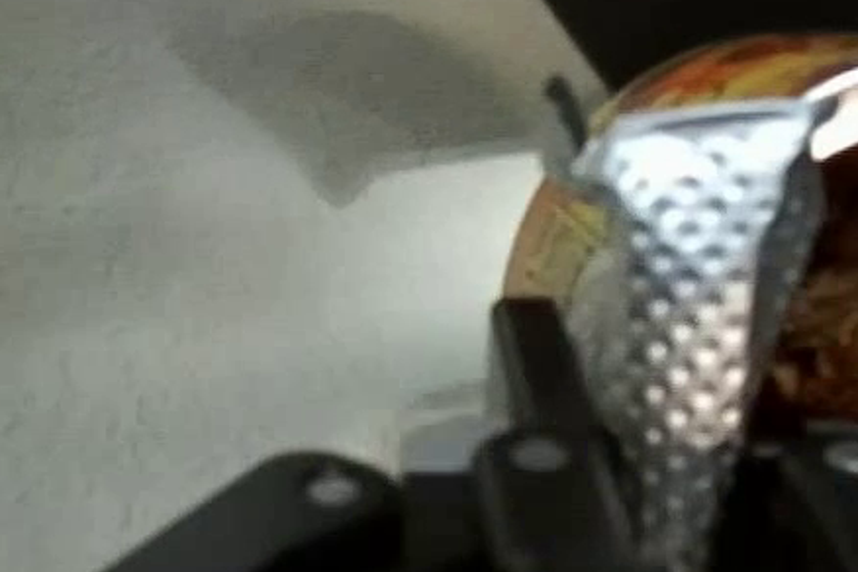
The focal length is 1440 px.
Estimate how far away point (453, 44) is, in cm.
46.4
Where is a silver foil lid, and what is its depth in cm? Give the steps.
Location: (706, 181)
Endpoints: (696, 108), (707, 562)
Span in the image = sqrt((707 - 696)^2 + (562 - 108)^2) = 454 px
Physical span ≈ 4.6 cm
Depth = focal length * physical span / span in the image = 1440 * 4.6 / 454 = 14.6 cm
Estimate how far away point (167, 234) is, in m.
0.368
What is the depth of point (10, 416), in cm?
31.4
